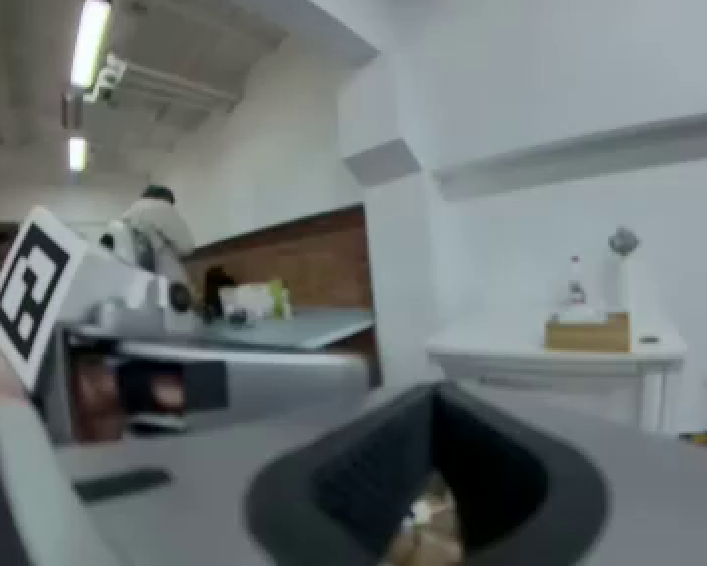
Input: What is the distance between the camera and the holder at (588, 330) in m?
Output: 0.61 meters.
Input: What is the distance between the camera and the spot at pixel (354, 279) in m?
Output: 2.06 meters.
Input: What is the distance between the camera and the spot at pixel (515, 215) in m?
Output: 1.24 meters.
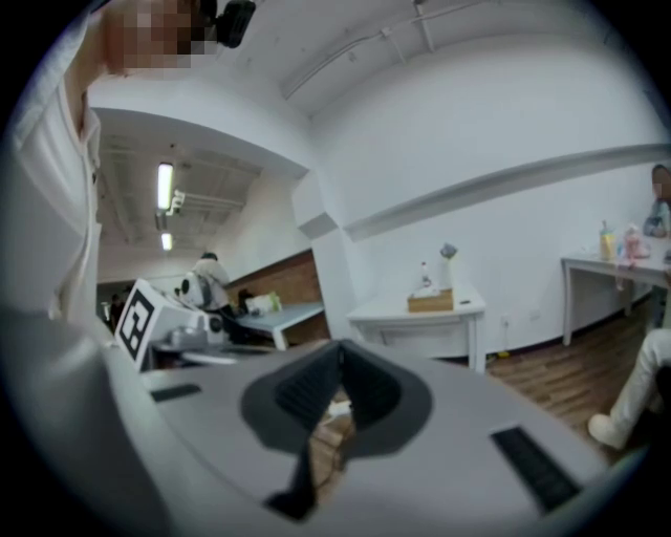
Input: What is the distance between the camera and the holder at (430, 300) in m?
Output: 0.70 meters.
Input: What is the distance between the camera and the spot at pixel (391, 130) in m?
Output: 1.11 meters.
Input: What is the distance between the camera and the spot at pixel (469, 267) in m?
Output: 1.03 meters.
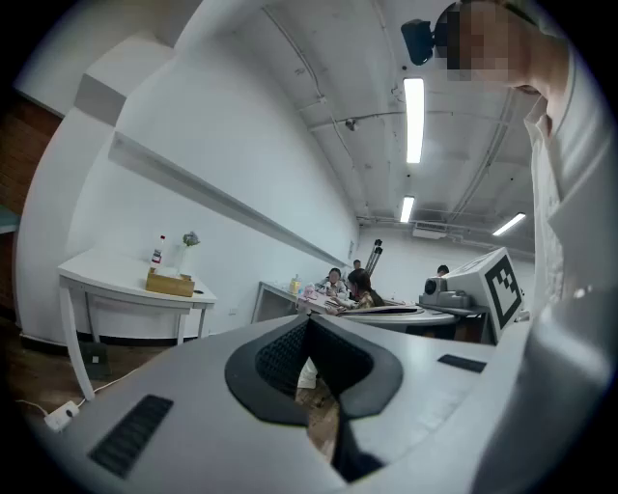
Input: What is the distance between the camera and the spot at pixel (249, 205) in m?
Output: 1.32 meters.
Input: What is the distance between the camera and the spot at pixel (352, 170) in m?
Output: 2.45 meters.
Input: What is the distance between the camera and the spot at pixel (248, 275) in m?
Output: 1.60 meters.
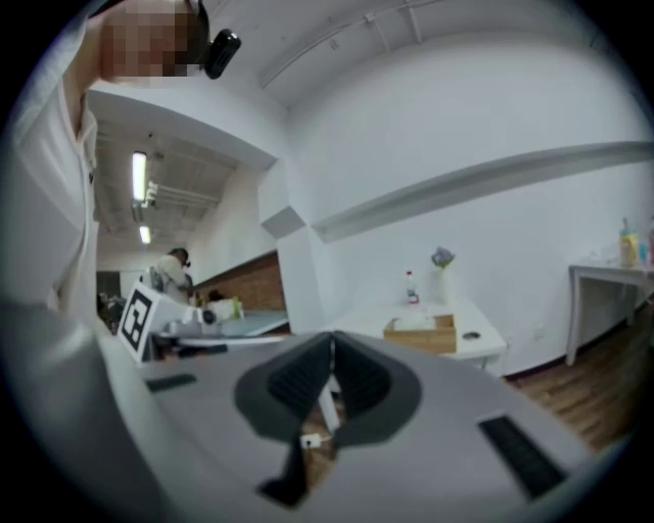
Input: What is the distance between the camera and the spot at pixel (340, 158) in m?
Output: 1.05 meters.
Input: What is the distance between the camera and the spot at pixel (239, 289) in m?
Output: 2.22 meters.
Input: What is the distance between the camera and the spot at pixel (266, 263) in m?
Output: 1.82 meters.
